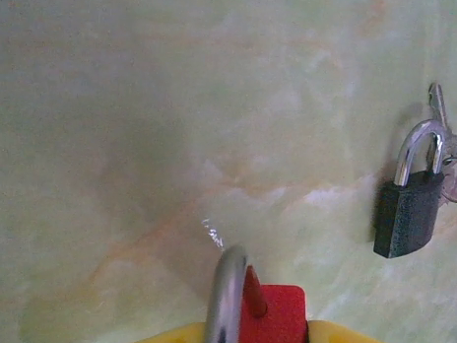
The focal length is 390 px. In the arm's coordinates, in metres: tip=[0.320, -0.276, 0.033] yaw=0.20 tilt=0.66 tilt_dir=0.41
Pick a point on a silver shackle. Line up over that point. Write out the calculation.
Silver shackle: at (223, 314)
Where the gripper would land: (213, 278)
Gap right in the image ≈ -0.018 m, after correcting for the viewing angle (in raw pixels, the point is right of the landing spot)
Gap up in the image ≈ 0.020 m, after correcting for the viewing angle (in raw pixels, the point is below the landing spot)
Image right, in the arm's axes = (cos(yaw), sin(yaw)) = (cos(0.20), sin(0.20)) = (0.980, 0.199)
Image up, in the arm's axes = (-sin(yaw), cos(yaw)) = (-0.199, 0.980)
Move = gap right × image right + gap up × image up = -0.018 × (0.980, 0.199) + 0.020 × (-0.199, 0.980) = (-0.022, 0.016) m
Target = tip + move = (0.320, -0.276) + (-0.022, 0.016) = (0.298, -0.260) m
Length of the move = √((-0.022)² + 0.016²) = 0.027 m
Already lined up (within 0.02 m)? 0.027 ≥ 0.02, so no
